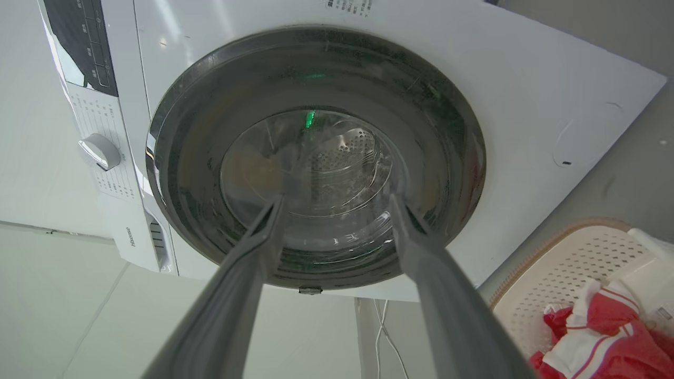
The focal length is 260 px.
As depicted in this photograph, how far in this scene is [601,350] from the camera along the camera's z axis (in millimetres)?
330

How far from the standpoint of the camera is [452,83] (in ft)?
1.034

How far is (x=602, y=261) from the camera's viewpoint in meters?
0.384

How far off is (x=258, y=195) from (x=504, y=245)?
0.519m

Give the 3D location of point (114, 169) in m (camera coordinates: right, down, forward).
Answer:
(-0.378, -0.030, 0.438)

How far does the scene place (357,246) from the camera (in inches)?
20.28

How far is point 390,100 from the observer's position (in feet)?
1.018

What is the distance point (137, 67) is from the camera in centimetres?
34.1

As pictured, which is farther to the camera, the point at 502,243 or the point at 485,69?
the point at 502,243

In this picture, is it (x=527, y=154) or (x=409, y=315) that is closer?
(x=527, y=154)

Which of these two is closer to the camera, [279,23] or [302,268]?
[279,23]

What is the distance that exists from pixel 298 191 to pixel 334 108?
197 mm

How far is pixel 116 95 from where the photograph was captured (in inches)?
14.38

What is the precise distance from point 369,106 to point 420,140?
0.276ft

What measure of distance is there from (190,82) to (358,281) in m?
0.441

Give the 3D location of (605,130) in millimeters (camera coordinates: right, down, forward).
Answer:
(439, -91, 400)

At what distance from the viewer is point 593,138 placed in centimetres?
40.6
